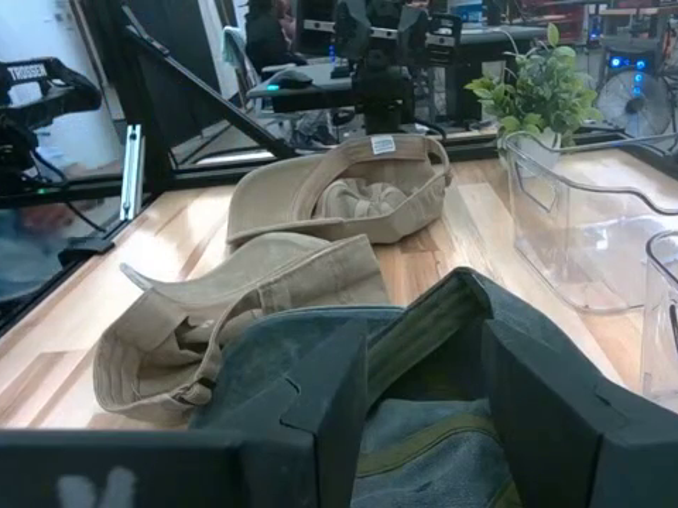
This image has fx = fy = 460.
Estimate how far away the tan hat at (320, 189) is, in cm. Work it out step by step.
Actual size ≈ 26.1 cm
Opposite edges: (235, 192), (445, 186)
Apparent size = √((445 - 235)² + (192 - 186)²) = 210 px
Distance = focal length × actual size / apparent size = 460 × 26.1 / 210 = 57.2 cm
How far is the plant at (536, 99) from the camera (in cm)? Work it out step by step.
Actual size ≈ 11.7 cm
Opposite edges: (501, 127), (575, 70)
Apparent size = √((575 - 501)² + (127 - 70)²) = 93 px
Distance = focal length × actual size / apparent size = 460 × 11.7 / 93 = 57.9 cm
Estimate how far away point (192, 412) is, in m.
0.285
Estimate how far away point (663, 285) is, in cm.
21.6
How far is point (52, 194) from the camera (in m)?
0.745
